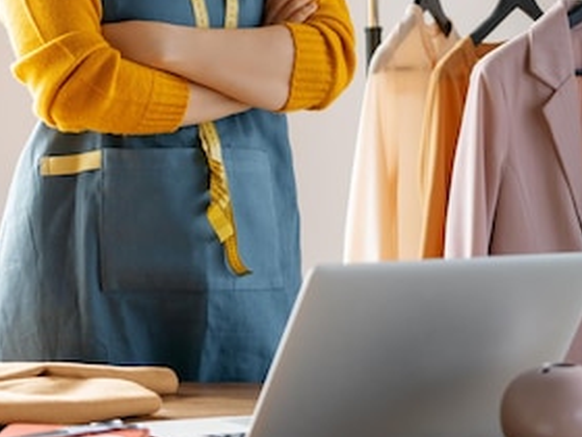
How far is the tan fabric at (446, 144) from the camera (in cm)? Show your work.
Endpoints: (483, 42), (425, 259)
Physical size ≈ 35.3 cm
Size in the image = √((483 - 425)² + (259 - 42)²) = 225 px
Focal length ≈ 1830 px
Depth = focal length × physical size / size in the image = 1830 × 35.3 / 225 = 287.1 cm
